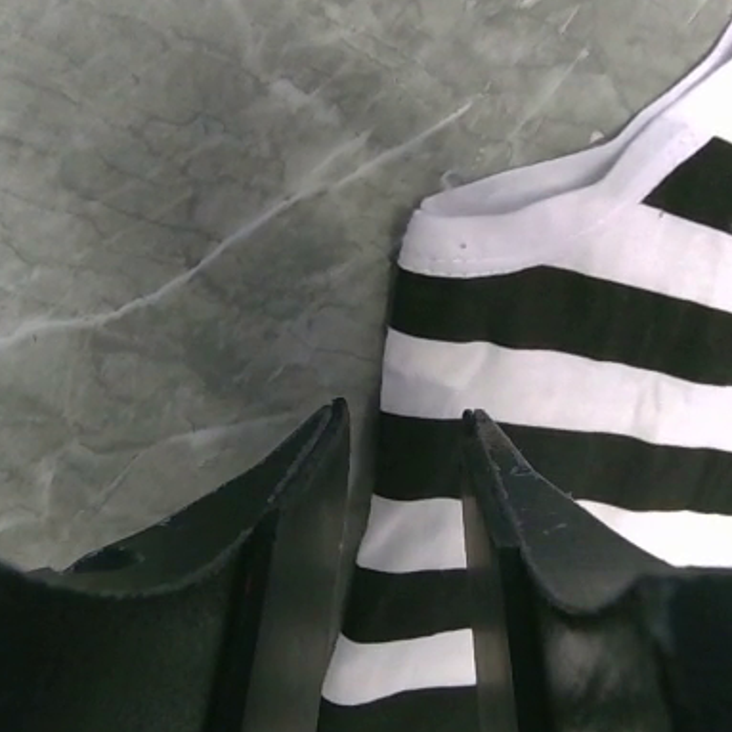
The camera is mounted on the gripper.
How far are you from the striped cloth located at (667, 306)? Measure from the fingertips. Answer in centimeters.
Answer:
7.7 cm
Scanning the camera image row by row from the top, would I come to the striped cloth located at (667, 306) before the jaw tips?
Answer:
yes
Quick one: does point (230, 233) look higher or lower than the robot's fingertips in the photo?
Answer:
higher
